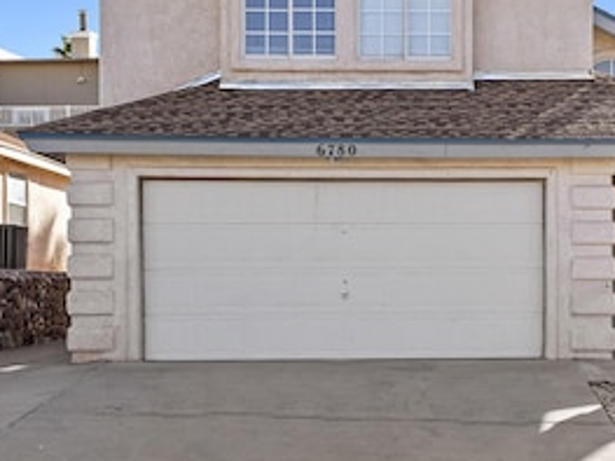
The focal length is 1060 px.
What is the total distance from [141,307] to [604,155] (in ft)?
21.5

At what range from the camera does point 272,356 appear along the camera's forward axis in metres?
14.5

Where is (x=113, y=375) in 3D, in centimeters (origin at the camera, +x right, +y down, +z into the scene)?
(-233, 178, 1339)

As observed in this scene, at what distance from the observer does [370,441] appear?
32.9 feet

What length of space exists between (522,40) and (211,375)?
7.14 m

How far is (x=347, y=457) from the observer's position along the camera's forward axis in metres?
9.49

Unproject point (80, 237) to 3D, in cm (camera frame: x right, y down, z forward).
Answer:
(-293, 11, 1461)

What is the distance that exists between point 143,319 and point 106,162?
212cm

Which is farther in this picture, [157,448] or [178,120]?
[178,120]

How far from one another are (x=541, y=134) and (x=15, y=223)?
13953mm

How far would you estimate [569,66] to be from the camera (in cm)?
1620

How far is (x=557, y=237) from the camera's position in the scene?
14.3 meters

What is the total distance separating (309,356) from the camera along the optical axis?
14496 mm

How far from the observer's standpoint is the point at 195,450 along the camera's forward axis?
9.77 metres

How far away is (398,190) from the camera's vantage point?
14687 millimetres

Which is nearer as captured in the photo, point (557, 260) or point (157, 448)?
point (157, 448)

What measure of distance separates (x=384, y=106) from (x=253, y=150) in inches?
83.4

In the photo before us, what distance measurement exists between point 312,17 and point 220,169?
3058mm

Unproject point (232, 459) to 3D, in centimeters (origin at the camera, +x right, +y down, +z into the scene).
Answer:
(-65, 202, 946)

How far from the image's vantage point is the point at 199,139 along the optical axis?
14178mm
